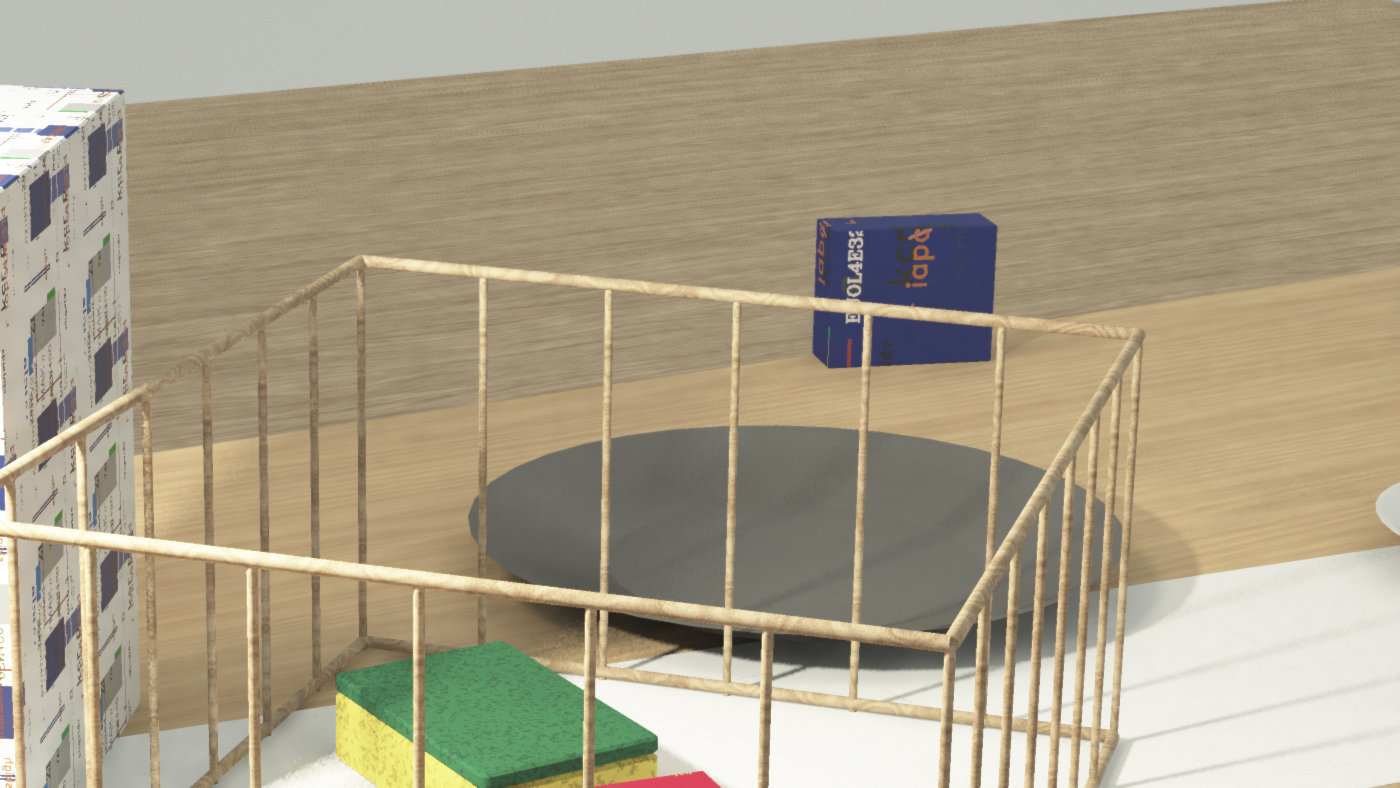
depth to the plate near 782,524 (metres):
1.37
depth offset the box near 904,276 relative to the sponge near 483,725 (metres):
0.54
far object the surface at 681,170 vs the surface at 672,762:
surface at 681,170
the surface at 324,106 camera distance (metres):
5.81
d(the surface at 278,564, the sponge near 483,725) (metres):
0.22
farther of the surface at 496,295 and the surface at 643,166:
surface at 643,166
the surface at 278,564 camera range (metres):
0.86
